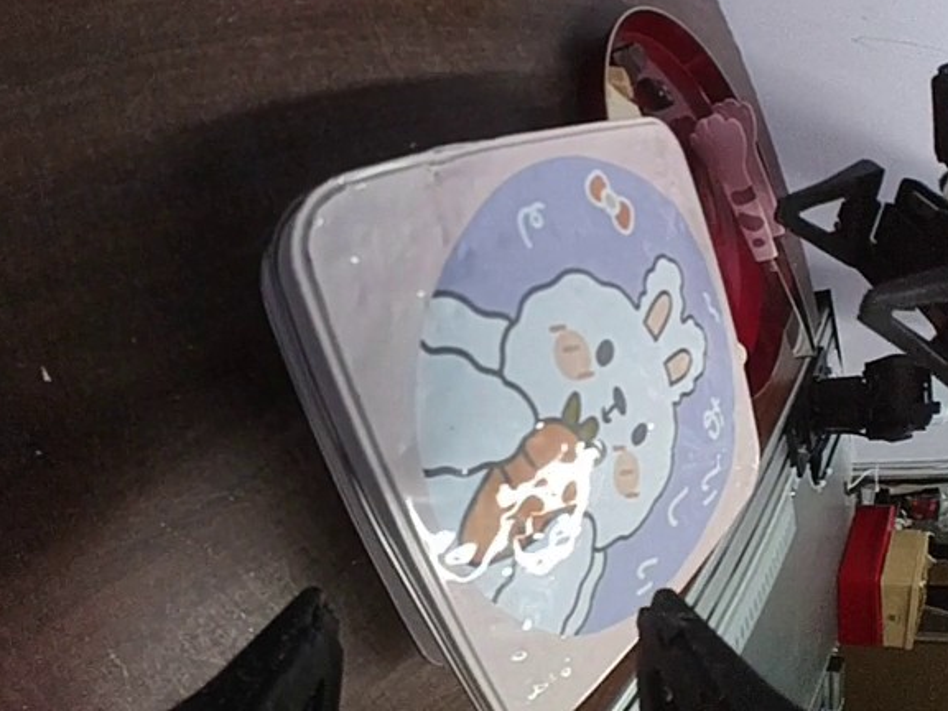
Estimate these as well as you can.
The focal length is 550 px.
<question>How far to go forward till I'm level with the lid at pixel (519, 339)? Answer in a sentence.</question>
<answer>Counting only the direction the gripper points, the lid at pixel (519, 339) is ahead of the jaw tips by 3in.</answer>
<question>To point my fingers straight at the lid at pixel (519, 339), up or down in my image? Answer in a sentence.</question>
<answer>For the fingers to point right at the lid at pixel (519, 339), the wrist-cam view says move up.</answer>
